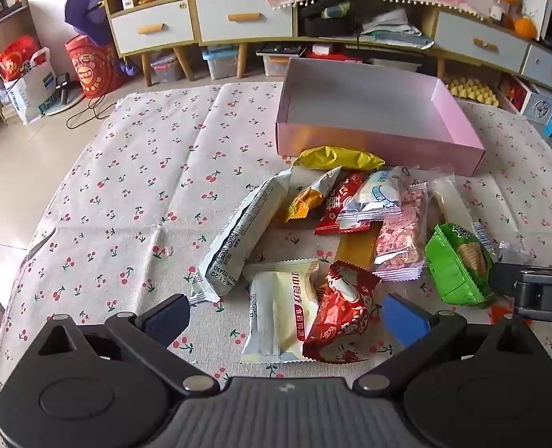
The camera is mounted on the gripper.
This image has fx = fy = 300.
I need to know if the point at 232,247 is closer than 0.1 meters to the camera.
Answer:
No.
How far into the scene is the point at 454,348, counting from the camera?
Answer:
The camera sees the point at 454,348 at a depth of 0.075 meters.
how far apart the point at 414,33 and the point at 232,247
Answer:
The point at 414,33 and the point at 232,247 are 1.120 meters apart.
distance camera the point at 414,33
Answer:
The estimated depth of the point at 414,33 from the camera is 0.864 meters.
Need depth of the point at 242,74 from the camera.
Answer:
The camera is separated from the point at 242,74 by 1.140 meters.
the camera and the point at 225,152 less than 0.24 meters apart?
Answer:
No.
